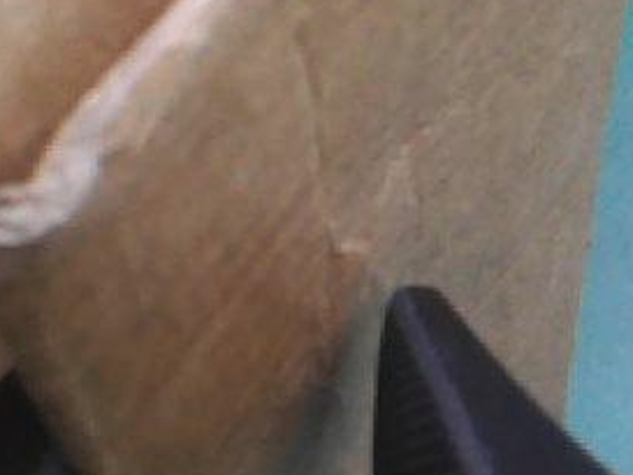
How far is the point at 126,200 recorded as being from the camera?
77 millimetres

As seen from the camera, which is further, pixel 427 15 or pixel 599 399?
pixel 599 399

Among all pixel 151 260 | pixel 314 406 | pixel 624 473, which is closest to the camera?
pixel 151 260

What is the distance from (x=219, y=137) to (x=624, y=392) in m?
0.19

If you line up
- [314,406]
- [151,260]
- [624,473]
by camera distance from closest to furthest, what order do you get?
[151,260] → [314,406] → [624,473]

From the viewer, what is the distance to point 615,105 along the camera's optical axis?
285 millimetres

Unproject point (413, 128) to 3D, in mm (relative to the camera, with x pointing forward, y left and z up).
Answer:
(114, -10, 11)

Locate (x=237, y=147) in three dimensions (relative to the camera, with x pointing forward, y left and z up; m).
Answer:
(0.087, 0.006, 0.007)

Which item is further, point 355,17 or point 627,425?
point 627,425

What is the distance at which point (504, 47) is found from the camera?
0.12m

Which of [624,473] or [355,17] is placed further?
[624,473]

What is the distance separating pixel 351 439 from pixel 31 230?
0.234 feet

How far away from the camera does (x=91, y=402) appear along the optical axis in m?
0.08

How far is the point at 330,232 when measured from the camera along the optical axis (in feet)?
0.35

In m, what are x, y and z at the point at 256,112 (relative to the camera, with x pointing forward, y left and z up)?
(0.087, 0.005, 0.009)

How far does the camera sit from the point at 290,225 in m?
0.10

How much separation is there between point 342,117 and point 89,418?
0.03 metres

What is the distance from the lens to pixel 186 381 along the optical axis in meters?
0.09

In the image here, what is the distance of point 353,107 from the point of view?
0.332 ft

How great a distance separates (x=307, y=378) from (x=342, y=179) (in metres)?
0.02

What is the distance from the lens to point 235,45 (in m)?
0.08
